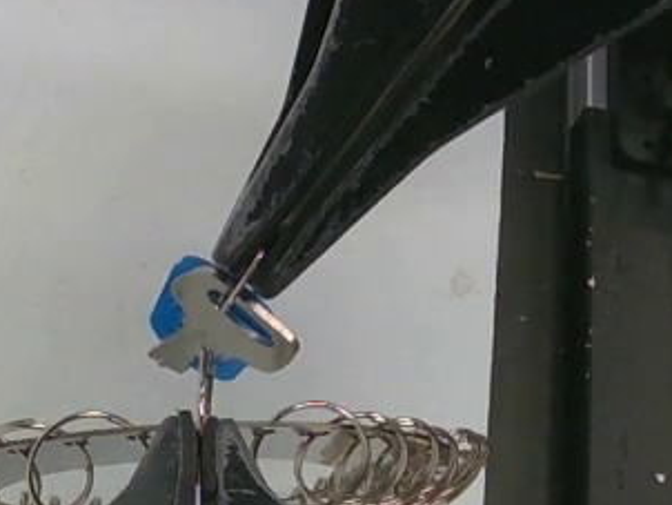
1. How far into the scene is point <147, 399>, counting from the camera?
0.343 metres
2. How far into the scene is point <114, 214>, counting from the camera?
0.380 metres
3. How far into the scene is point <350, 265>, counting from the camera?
0.396 metres
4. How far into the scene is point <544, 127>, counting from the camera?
0.471 metres
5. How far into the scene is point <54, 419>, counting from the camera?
0.330 metres
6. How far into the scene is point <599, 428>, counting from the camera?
0.383 metres
